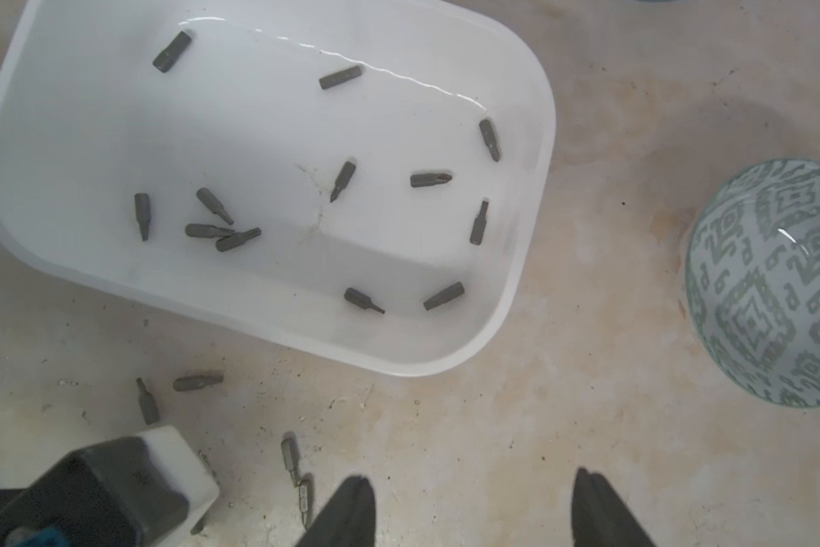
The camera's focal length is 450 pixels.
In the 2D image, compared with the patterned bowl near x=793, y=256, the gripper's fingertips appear lower.
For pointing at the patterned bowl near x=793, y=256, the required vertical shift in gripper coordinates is down.
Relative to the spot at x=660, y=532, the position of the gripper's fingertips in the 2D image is higher.
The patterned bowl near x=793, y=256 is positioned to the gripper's right.
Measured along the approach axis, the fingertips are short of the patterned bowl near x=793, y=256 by 0.175 m.
